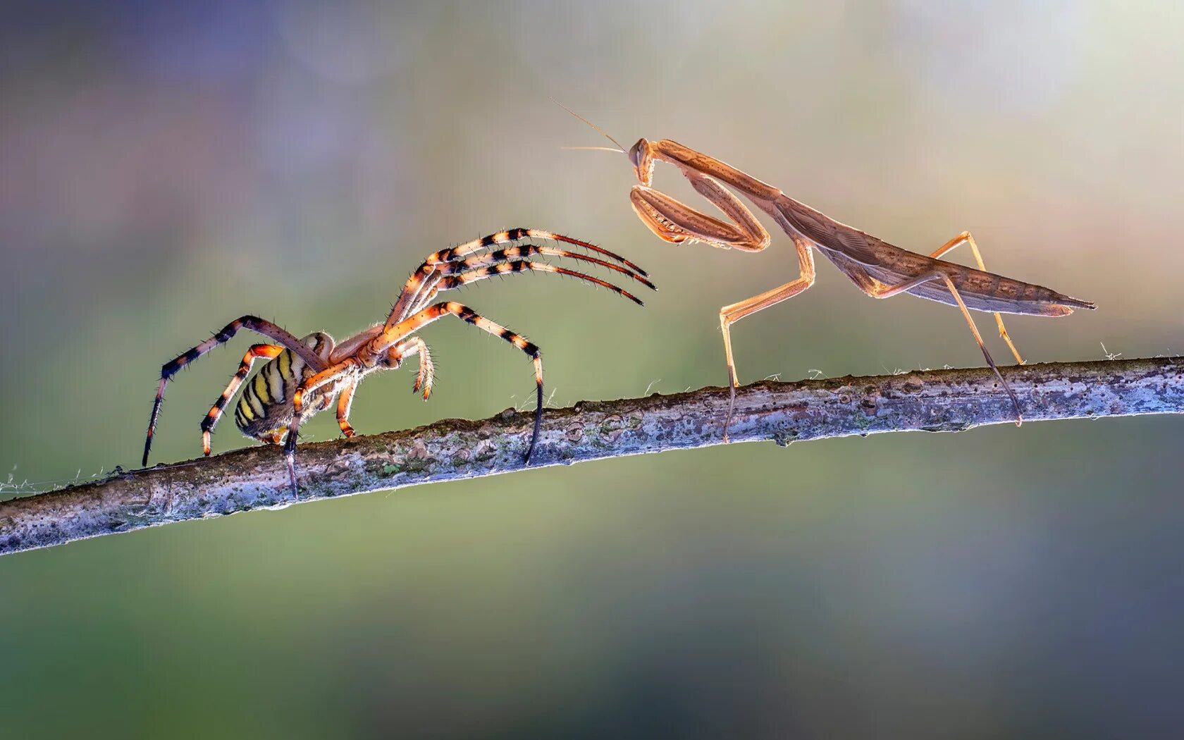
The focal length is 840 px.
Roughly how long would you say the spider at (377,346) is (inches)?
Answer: 1.6 inches
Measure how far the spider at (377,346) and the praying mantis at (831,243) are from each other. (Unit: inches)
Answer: 1.5 inches
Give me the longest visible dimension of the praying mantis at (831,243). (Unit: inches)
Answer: 1.8 inches
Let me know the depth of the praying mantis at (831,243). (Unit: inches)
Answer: 2.7 inches
